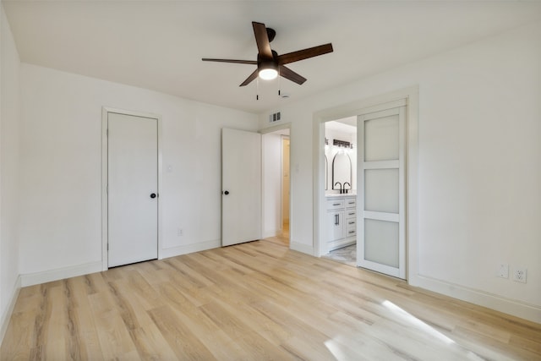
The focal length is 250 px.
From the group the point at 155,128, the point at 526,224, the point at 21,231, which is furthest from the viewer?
the point at 155,128

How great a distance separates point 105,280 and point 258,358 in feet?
7.62

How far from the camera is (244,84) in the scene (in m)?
2.72

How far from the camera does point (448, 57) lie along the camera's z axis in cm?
255

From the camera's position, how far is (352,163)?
19.0 feet

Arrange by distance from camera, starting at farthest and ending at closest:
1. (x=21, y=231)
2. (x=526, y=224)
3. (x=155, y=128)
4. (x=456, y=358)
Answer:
1. (x=155, y=128)
2. (x=21, y=231)
3. (x=526, y=224)
4. (x=456, y=358)

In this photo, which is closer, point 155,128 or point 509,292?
point 509,292

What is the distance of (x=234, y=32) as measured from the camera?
2.24m

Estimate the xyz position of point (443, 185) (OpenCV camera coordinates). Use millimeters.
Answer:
(1800, 53, 2600)

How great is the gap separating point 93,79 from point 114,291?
265cm

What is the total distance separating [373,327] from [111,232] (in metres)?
3.34

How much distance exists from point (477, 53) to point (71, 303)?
182 inches

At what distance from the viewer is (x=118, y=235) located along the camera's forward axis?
3.46m

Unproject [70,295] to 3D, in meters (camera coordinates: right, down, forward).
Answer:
(-2.09, 1.20, 2.62)

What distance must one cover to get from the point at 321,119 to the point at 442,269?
245 centimetres

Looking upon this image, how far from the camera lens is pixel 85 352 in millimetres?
1760

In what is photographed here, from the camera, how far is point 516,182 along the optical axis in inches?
86.0

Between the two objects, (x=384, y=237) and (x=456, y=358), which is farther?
(x=384, y=237)

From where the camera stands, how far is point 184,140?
4.09 m

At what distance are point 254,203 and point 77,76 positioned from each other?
3257 millimetres

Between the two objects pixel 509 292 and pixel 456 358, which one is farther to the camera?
pixel 509 292

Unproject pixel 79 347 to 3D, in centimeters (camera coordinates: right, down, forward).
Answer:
(-138, 121, 180)

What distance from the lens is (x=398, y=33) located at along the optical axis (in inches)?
88.7
